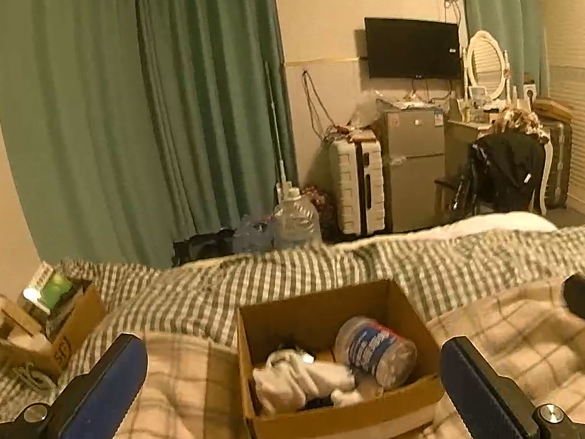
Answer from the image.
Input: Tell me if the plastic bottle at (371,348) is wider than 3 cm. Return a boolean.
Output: true
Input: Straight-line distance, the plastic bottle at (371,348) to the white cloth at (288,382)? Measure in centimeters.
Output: approximately 10.1 cm
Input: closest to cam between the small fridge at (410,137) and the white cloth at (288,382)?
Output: the white cloth
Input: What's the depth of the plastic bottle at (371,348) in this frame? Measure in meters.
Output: approximately 0.383 m
